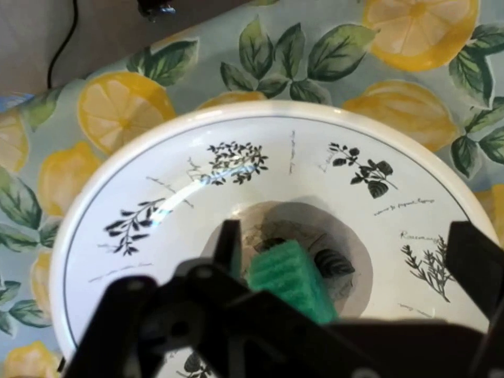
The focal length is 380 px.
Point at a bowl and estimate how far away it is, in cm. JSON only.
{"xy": [294, 167], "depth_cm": 29.2}
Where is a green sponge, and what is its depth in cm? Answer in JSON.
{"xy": [285, 274], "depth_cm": 27.4}
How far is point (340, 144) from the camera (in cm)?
26.0
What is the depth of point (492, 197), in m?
0.309
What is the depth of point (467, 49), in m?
0.273
